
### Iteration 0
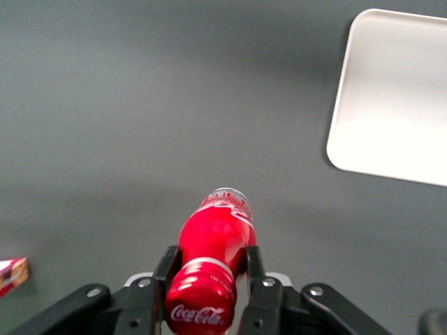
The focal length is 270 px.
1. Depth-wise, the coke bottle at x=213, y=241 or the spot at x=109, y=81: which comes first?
coke bottle at x=213, y=241
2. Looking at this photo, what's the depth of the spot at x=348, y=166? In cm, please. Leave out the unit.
47.4
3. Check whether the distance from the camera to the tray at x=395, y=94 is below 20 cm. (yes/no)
No.

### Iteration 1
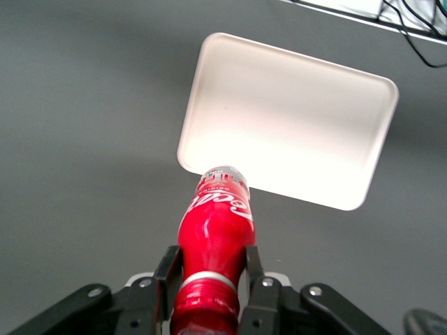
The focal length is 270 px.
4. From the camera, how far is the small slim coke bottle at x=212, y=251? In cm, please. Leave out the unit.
13.1
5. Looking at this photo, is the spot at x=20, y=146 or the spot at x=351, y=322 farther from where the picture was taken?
spot at x=20, y=146
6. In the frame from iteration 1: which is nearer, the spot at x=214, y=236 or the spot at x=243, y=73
spot at x=214, y=236
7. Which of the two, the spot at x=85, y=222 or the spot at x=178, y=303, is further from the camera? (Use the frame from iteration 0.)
spot at x=85, y=222
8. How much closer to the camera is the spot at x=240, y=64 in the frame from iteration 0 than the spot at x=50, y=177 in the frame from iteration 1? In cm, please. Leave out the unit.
7.9
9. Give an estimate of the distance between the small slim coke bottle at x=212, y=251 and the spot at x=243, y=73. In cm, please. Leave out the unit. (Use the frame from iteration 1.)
44.1
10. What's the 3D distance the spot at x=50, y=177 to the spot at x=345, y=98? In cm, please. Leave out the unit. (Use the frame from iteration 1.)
60.5
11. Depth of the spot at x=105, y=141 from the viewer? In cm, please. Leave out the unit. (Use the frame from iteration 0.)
48.5
